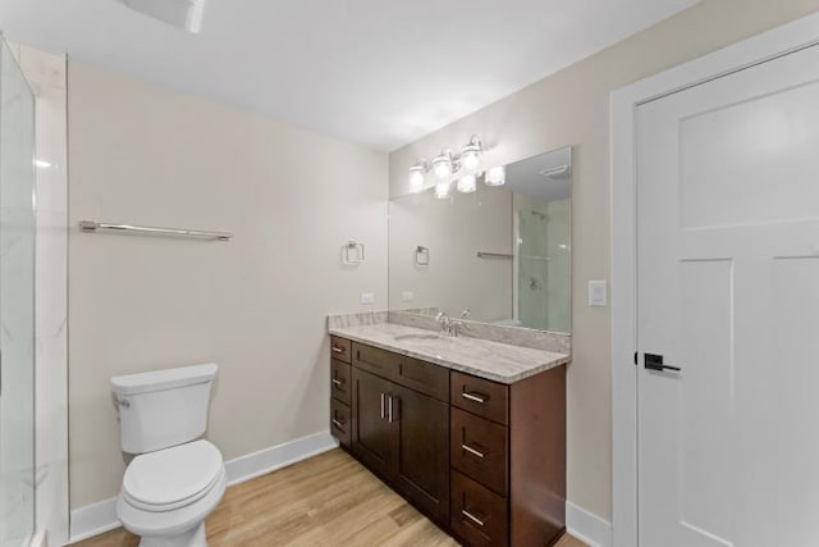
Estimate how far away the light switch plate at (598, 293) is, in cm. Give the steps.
Edges: (597, 279), (597, 306)
Real size ≈ 12.8 cm
Apparent size = 306 − 279 = 27 px
Focal length ≈ 350 px
Distance from the camera = focal length × real size ÷ apparent size = 350 × 12.8 ÷ 27 = 165.9 cm
